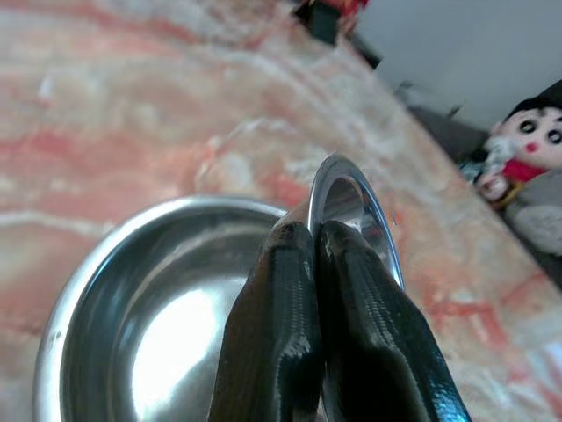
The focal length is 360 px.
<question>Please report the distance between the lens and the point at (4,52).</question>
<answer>27.4 cm</answer>
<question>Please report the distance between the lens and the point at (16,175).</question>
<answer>20.9 cm</answer>
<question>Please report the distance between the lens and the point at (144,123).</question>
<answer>28.9 cm</answer>
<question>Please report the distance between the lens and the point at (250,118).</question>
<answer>36.9 cm</answer>
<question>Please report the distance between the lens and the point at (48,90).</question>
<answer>26.7 cm</answer>
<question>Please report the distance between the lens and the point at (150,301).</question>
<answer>16.9 cm</answer>
